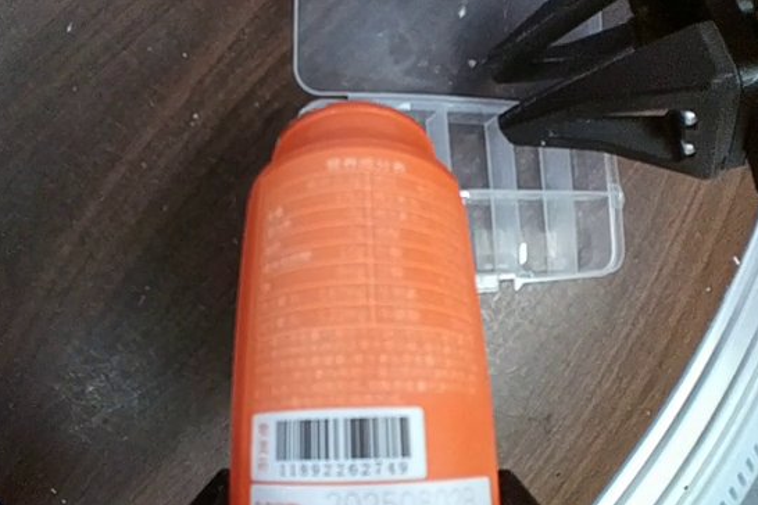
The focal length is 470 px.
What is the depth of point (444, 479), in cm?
6.4
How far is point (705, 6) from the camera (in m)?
0.090
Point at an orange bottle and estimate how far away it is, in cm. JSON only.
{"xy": [367, 462], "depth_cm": 6.2}
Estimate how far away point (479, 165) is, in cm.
16.9
